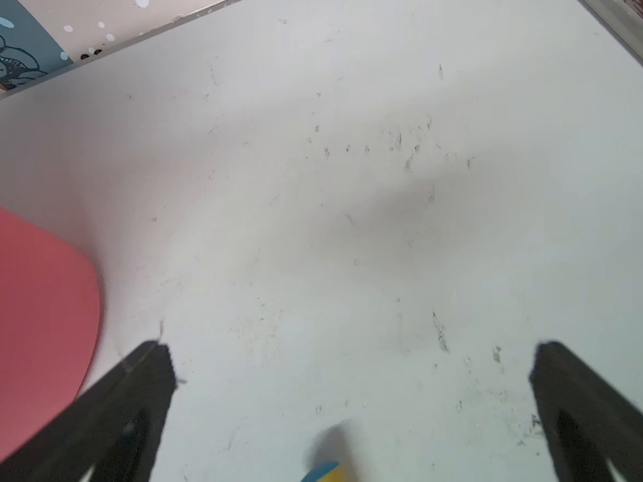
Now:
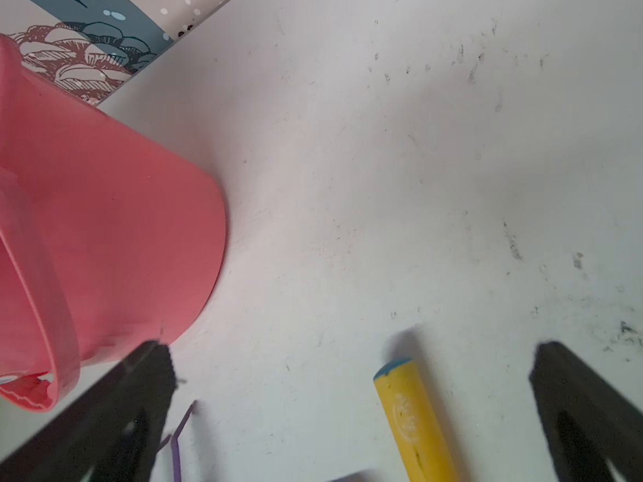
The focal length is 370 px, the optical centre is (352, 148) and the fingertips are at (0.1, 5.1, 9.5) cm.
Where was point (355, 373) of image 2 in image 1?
[271, 481]
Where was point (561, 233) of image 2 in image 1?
[482, 326]
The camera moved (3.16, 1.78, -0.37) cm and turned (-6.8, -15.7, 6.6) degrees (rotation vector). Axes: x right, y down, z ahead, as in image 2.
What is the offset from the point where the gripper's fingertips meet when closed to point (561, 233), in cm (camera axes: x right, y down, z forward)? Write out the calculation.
In image 1: (482, 326)
Lens distortion: small
Corrected for the turn = (482, 326) rotated by (6.8, 15.7, -6.6) degrees = (621, 274)
Disparity in x = 621 − 561 = 60 px
Pixels from centre = 621 − 352 = 269 px
Depth = (focal length × move right − pixels from centre × move ahead) / disparity = (370 × 3.16 − 269 × (-0.37)) / 60 = (1169.2 − (-99.53)) / 60 = 1268.73 / 60 = 21.1 cm
Right of the camera ≈ 11.9 cm
Down from the camera ≈ 4.6 cm
From the fingertips = (right, down, depth) − fingertips = (11.9, 4.6, 21.1) − (0.1, 5.1, 9.5) = (11.8, -0.5, 11.6) cm
Between the fingers? no
